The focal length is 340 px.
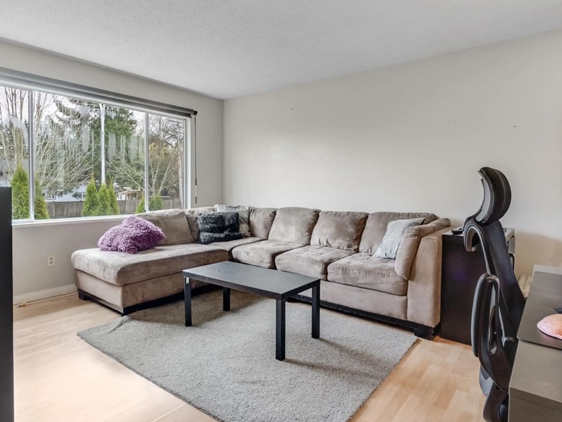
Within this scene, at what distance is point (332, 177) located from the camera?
168 inches

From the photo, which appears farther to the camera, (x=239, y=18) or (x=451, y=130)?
(x=451, y=130)

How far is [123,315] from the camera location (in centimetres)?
304

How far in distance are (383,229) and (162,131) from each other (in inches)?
124

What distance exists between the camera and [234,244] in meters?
4.02

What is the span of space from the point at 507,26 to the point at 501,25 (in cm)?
7

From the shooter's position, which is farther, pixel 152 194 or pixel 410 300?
pixel 152 194

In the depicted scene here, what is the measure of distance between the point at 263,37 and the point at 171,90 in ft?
6.75

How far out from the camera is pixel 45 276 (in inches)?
138

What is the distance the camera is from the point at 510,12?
8.23 feet

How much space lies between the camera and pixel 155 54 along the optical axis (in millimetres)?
3440

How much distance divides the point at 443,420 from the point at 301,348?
38.7 inches

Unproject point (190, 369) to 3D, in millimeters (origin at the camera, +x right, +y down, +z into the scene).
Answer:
(-556, 976, 2168)

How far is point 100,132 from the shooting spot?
3996mm

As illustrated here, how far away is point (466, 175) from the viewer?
3.29 meters

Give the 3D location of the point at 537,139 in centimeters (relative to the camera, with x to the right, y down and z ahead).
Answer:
(224, -63, 292)

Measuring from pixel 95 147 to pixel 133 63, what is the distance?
1049 mm

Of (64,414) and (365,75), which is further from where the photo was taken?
(365,75)

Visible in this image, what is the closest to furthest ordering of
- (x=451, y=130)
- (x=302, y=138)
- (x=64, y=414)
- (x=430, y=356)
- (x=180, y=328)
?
(x=64, y=414) < (x=430, y=356) < (x=180, y=328) < (x=451, y=130) < (x=302, y=138)

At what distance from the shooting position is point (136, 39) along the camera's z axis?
3077mm

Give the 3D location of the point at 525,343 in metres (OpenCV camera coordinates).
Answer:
(0.65, 0.35, 0.90)

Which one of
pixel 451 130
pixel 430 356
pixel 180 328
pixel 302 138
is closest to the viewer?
pixel 430 356

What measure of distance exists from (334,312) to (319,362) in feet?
2.99
